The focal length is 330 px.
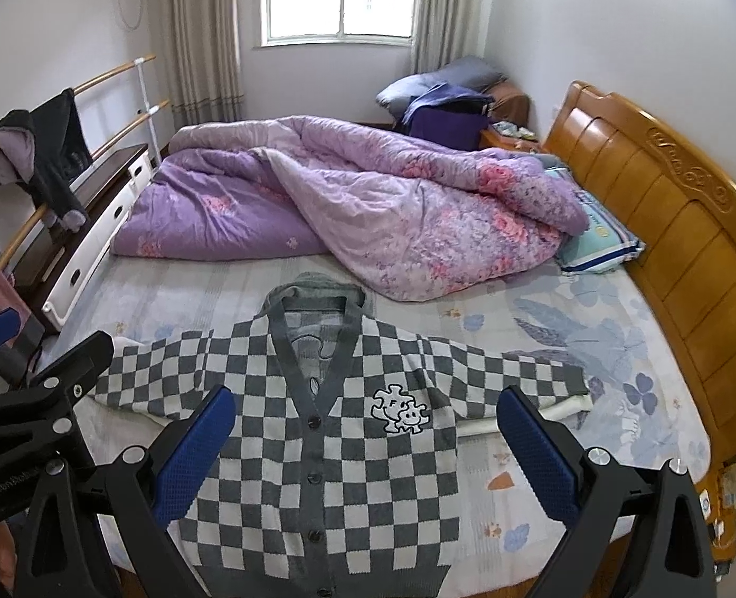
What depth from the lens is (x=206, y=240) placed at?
2.856ft

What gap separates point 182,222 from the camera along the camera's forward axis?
2.908 feet

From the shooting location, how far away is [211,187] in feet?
3.298

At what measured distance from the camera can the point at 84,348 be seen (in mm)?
94

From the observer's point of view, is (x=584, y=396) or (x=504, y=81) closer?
(x=584, y=396)

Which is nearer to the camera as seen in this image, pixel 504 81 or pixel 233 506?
pixel 233 506

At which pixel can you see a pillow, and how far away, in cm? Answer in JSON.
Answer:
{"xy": [602, 247], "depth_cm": 94.9}

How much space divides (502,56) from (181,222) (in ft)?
8.894

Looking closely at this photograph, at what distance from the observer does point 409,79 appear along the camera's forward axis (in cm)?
218.7

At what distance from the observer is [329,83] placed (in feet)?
8.172

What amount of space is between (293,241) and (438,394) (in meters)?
0.573

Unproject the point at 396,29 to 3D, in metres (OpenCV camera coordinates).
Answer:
(0.277, -2.468, 2.223)

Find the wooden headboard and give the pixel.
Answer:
(681, 218)

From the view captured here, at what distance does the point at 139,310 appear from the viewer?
754mm

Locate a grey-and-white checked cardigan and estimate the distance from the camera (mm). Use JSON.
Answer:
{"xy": [322, 476], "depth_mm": 526}

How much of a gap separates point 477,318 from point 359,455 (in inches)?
18.75

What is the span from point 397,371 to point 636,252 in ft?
3.412

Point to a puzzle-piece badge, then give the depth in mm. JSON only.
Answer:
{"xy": [399, 409], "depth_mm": 625}

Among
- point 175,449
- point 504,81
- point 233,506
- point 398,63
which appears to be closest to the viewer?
point 175,449

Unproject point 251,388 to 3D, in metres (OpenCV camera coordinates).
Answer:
(-0.244, 0.187, 0.634)

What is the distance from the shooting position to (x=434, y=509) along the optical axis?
19.17 inches
